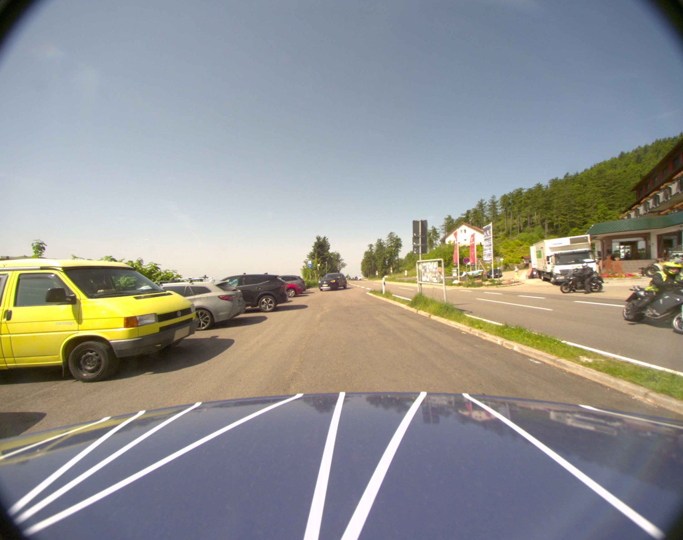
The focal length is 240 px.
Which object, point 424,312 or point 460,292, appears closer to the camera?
point 424,312

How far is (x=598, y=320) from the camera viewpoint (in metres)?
7.19

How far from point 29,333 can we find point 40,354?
1.13ft

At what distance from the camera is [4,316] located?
3596 millimetres

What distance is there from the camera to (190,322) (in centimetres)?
503

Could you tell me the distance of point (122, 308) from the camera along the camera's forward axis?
395cm

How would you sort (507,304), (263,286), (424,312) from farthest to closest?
(507,304), (263,286), (424,312)

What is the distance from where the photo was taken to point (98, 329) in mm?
3604

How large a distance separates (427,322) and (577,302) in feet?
29.9

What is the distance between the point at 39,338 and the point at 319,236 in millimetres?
56807

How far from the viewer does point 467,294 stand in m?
16.3

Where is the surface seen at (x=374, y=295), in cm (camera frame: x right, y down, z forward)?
(208, 146, 1560)

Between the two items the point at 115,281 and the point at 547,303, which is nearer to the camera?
the point at 115,281

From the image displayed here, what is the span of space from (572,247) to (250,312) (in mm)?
23751

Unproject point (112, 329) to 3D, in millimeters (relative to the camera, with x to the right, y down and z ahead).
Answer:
(-3483, 851, 3619)

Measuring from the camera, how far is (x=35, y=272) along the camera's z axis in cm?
377

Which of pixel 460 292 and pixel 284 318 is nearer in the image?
pixel 284 318

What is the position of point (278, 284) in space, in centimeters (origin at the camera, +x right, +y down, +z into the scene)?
(-269, 51, 1008)

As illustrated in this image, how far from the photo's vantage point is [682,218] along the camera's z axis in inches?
835

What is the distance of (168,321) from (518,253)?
67.4 meters

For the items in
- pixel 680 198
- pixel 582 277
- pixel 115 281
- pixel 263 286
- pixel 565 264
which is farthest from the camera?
pixel 680 198

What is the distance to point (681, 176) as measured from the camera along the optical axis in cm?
2262

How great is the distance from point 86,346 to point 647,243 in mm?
43415
